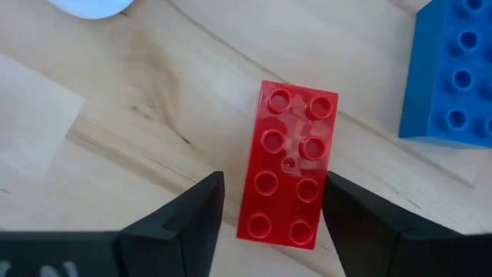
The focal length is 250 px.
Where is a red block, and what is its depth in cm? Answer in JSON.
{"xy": [290, 176], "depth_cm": 9.7}
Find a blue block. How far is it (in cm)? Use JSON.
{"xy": [455, 73], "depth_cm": 9.9}
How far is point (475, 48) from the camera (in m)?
0.098
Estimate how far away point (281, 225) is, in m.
0.097
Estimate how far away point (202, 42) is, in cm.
11.9
